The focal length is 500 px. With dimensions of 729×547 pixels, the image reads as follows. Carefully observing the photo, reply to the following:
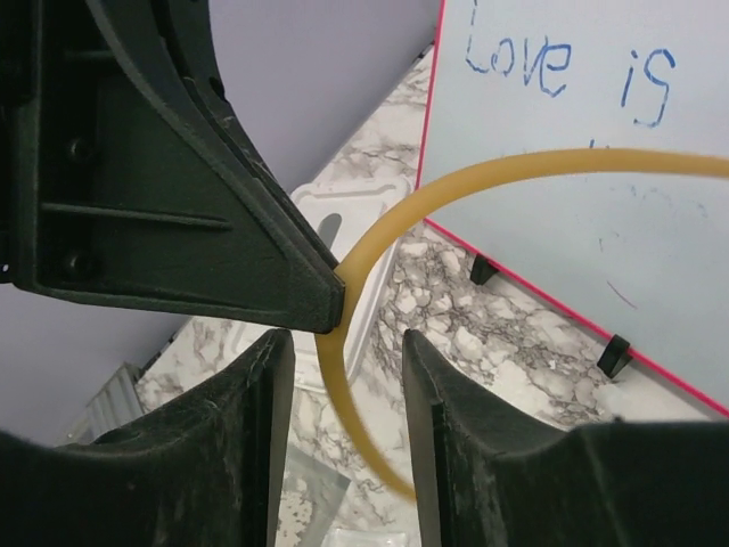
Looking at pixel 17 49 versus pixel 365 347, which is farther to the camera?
pixel 365 347

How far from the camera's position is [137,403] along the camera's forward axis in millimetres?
721

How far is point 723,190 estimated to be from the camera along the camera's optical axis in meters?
0.302

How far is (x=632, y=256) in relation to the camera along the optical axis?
361 millimetres

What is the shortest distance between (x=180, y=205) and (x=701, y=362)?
1.159 feet

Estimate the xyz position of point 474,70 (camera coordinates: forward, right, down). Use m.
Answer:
(0.457, 0.102, -0.188)

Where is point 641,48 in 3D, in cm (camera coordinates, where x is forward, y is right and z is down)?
(32.6, 18.5, -15.0)

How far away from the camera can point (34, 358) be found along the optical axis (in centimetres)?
69.6

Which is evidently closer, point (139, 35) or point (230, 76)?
point (139, 35)

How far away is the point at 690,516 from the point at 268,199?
11.1 cm

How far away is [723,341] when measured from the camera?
31.9cm

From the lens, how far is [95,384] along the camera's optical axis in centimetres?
76.7

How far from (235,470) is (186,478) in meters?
0.023

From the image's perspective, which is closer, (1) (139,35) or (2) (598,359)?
(1) (139,35)

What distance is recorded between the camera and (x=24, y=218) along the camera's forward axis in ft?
0.410

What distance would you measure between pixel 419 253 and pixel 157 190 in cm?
46.3

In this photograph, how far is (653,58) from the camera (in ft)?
1.057

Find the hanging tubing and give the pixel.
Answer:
(357,423)
